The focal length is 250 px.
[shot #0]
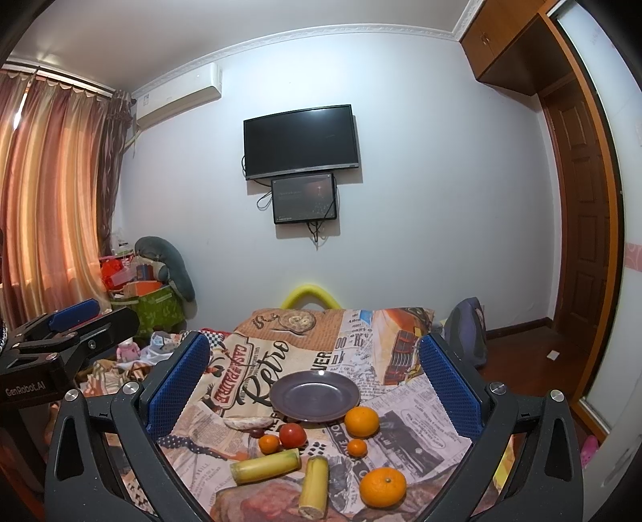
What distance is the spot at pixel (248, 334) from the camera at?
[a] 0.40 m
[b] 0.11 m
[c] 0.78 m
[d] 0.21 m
[c] 0.78 m
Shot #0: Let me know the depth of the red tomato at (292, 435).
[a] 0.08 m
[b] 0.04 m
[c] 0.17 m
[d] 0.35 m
[d] 0.35 m
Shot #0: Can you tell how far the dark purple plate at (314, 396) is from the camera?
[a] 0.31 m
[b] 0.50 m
[b] 0.50 m
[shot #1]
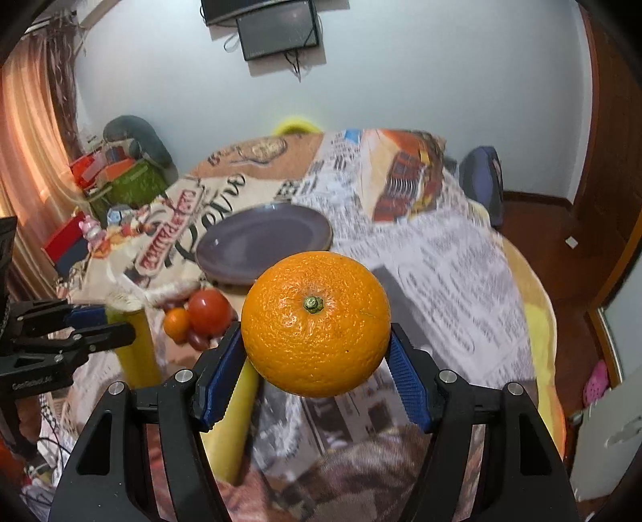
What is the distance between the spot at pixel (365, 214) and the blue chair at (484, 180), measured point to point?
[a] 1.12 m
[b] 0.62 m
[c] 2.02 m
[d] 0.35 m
[a] 1.12 m
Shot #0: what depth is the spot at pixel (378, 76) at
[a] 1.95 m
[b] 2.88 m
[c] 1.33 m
[c] 1.33 m
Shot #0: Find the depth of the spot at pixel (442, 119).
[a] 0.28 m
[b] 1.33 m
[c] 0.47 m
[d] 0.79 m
[b] 1.33 m
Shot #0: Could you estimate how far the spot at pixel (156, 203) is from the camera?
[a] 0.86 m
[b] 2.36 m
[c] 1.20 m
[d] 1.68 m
[d] 1.68 m
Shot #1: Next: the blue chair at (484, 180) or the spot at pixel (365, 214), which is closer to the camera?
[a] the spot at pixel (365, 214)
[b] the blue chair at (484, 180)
[a] the spot at pixel (365, 214)
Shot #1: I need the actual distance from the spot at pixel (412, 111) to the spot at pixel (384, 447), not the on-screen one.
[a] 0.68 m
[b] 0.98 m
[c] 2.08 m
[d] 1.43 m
[d] 1.43 m
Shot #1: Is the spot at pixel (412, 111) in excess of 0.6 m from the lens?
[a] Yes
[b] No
[a] Yes
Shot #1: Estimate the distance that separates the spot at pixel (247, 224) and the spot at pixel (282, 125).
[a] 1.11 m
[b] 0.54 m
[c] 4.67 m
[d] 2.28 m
[a] 1.11 m
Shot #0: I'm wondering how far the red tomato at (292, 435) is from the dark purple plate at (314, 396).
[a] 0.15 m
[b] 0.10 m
[a] 0.15 m
